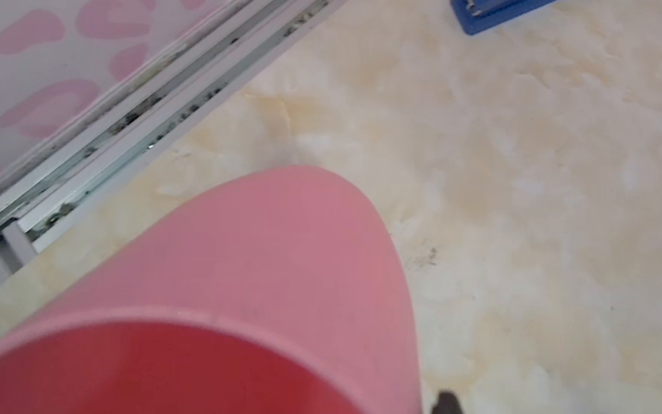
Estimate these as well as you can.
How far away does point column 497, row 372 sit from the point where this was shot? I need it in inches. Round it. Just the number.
13
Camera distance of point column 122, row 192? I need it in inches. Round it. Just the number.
14
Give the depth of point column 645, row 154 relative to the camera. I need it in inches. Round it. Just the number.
13
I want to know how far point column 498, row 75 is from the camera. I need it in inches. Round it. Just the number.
14
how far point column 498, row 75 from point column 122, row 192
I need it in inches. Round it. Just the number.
10
